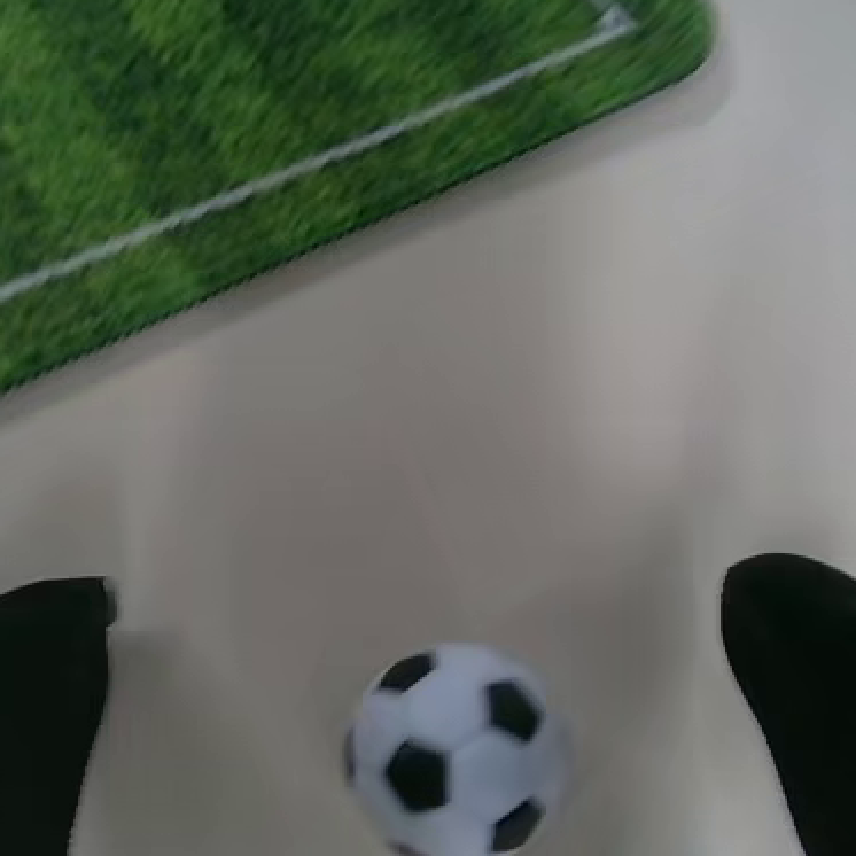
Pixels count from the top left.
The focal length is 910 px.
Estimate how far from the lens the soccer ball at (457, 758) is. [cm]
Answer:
8.0
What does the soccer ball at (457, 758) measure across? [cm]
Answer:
1.9
